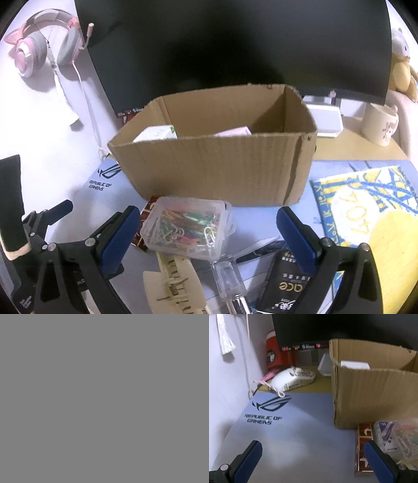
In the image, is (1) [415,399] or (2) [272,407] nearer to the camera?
(1) [415,399]

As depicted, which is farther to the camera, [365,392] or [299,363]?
[299,363]

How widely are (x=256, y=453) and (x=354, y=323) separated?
0.876ft

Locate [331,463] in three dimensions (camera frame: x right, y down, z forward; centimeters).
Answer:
(2.3, 8.4, 13.8)

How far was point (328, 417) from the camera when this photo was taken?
0.669 ft

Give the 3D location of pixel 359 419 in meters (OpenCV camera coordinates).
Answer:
(0.066, 0.030, 0.160)

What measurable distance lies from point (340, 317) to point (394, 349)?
144 millimetres

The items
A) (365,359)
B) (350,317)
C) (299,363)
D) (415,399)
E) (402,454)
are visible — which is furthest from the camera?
(299,363)

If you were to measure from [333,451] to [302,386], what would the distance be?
0.181 metres

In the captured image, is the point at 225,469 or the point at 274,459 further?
the point at 274,459

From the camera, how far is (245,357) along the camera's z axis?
29.1 centimetres

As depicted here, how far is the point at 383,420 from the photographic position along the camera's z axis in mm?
151

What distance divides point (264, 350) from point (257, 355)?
52mm

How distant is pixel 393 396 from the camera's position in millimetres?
125

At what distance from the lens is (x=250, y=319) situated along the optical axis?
278mm

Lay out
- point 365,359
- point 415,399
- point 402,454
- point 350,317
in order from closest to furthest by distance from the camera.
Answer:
point 402,454
point 415,399
point 350,317
point 365,359

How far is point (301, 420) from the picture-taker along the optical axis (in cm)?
20.4

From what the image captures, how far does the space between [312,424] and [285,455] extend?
0.223 feet

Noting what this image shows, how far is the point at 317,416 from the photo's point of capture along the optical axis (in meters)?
0.209

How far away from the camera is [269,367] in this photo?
375mm

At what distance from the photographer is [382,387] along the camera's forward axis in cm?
12.0

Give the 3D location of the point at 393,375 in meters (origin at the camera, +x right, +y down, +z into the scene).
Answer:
(0.086, -0.026, 0.108)

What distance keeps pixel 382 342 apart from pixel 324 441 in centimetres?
24.1
